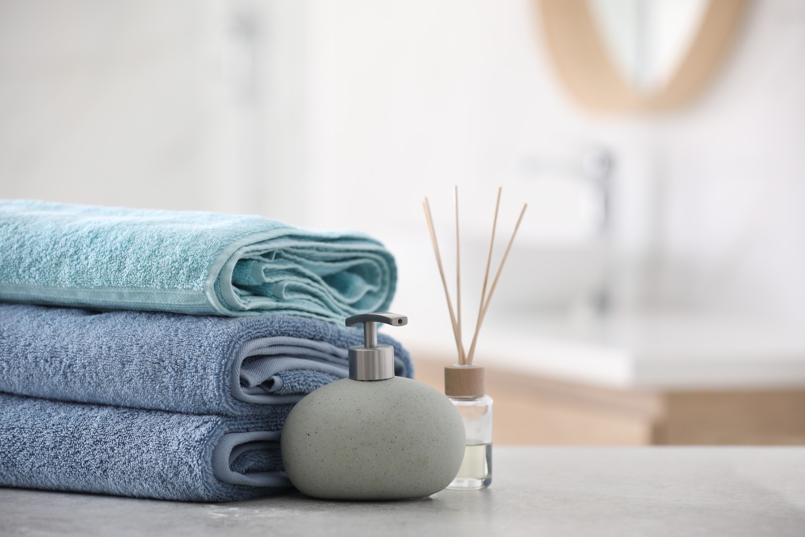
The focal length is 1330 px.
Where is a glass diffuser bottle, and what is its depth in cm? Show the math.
Pixel: (473, 425)
Opposite edges: (465, 366), (478, 488)
Size in pixels = √((478 − 465)² + (488 − 366)²) = 123 px
Actual size ≈ 8.4 cm
Distance from the camera = focal length × actual size / size in pixels = 1330 × 8.4 / 123 = 90.8 cm
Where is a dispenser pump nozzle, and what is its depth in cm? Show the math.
Pixel: (372, 351)
Opposite edges: (367, 379), (380, 313)
Size in pixels = √((380 − 367)² + (379 − 313)²) = 67 px
Actual size ≈ 4.3 cm
Distance from the camera = focal length × actual size / size in pixels = 1330 × 4.3 / 67 = 85.4 cm
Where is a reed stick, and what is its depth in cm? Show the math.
Pixel: (485, 275)
Opposite edges: (471, 362), (501, 186)
Size in pixels = √((501 − 471)² + (362 − 186)²) = 179 px
Actual size ≈ 12.3 cm
Distance from the camera = focal length × actual size / size in pixels = 1330 × 12.3 / 179 = 91.4 cm
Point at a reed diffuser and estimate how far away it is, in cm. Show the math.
Pixel: (465, 370)
Opposite edges: (456, 188), (473, 488)
Size in pixels = √((473 − 456)² + (488 − 188)²) = 300 px
Actual size ≈ 20.5 cm
Distance from the camera = focal length × actual size / size in pixels = 1330 × 20.5 / 300 = 90.9 cm
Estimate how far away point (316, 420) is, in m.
0.84
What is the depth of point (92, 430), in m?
0.88
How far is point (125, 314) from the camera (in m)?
0.90
